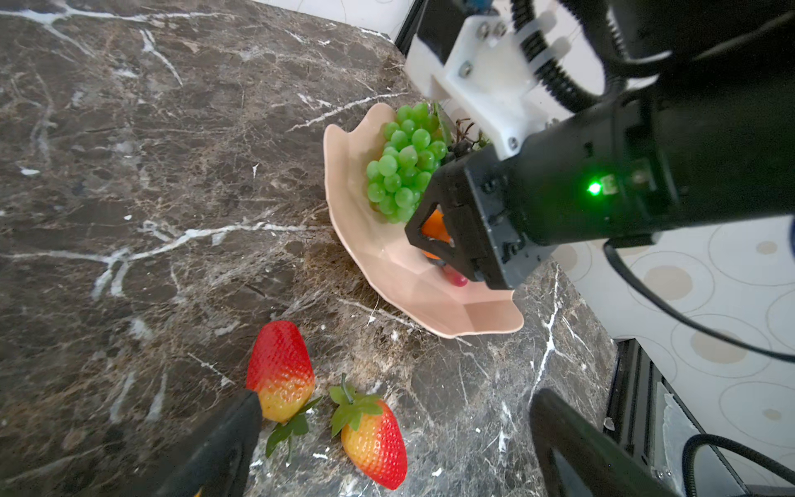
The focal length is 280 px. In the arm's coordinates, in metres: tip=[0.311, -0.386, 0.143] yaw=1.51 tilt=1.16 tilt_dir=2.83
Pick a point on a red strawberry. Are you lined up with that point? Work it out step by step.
Red strawberry: pixel (280, 378)
Spot straight below the gripper: (308, 432)
Error right in the image ~ -0.022 m
Error up in the image ~ 0.026 m
Image right, in the arm's axes = (cos(yaw), sin(yaw)) = (cos(1.51), sin(1.51)) = (0.061, 0.998)
Image up, in the arm's axes = (-sin(yaw), cos(yaw)) = (-0.998, 0.061)
Move = error right * image right + error up * image up = -0.022 * (0.061, 0.998) + 0.026 * (-0.998, 0.061) = (-0.027, -0.020) m
Target = tip + move = (0.311, -0.386) + (-0.027, -0.020) = (0.284, -0.406) m
Distance to move = sqrt((-0.027)**2 + (-0.020)**2) = 0.034 m
Lined up (within 0.02 m)? 0.034 >= 0.02, so no
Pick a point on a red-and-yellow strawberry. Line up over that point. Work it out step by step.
Red-and-yellow strawberry: pixel (374, 446)
Spot straight below the gripper: (308, 432)
Error right in the image ~ 0.044 m
Error up in the image ~ -0.005 m
Image right, in the arm's axes = (cos(yaw), sin(yaw)) = (cos(1.51), sin(1.51)) = (0.061, 0.998)
Image up, in the arm's axes = (-sin(yaw), cos(yaw)) = (-0.998, 0.061)
Move = error right * image right + error up * image up = 0.044 * (0.061, 0.998) + (-0.005) * (-0.998, 0.061) = (0.008, 0.044) m
Target = tip + move = (0.311, -0.386) + (0.008, 0.044) = (0.319, -0.342) m
Distance to move = sqrt(0.008**2 + 0.044**2) = 0.045 m
Lined up already (within 0.02 m)? 0.045 >= 0.02, so no
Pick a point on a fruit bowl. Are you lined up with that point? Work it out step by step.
Fruit bowl: pixel (454, 311)
Spot straight below the gripper: (308, 432)
Error right in the image ~ 0.118 m
Error up in the image ~ 0.092 m
Image right, in the arm's axes = (cos(yaw), sin(yaw)) = (cos(1.51), sin(1.51)) = (0.061, 0.998)
Image up, in the arm's axes = (-sin(yaw), cos(yaw)) = (-0.998, 0.061)
Move = error right * image right + error up * image up = 0.118 * (0.061, 0.998) + 0.092 * (-0.998, 0.061) = (-0.085, 0.123) m
Target = tip + move = (0.311, -0.386) + (-0.085, 0.123) = (0.226, -0.263) m
Distance to move = sqrt((-0.085)**2 + 0.123**2) = 0.150 m
Lined up (within 0.02 m)? 0.150 >= 0.02, so no
